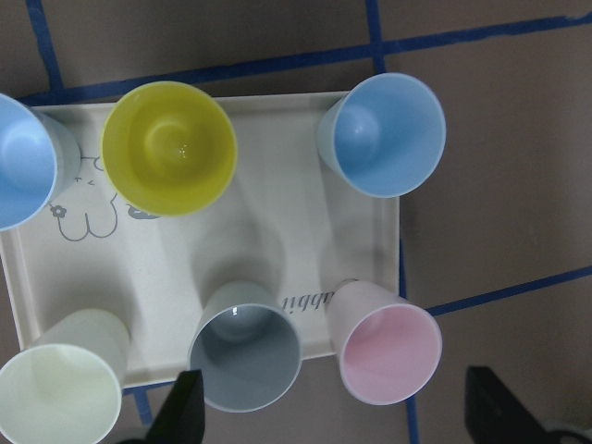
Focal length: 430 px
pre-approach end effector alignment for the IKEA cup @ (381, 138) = 5 centimeters to the right / 10 centimeters up
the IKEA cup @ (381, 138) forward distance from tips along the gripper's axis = 19 centimeters
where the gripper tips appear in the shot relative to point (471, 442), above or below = above
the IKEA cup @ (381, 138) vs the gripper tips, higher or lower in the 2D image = higher
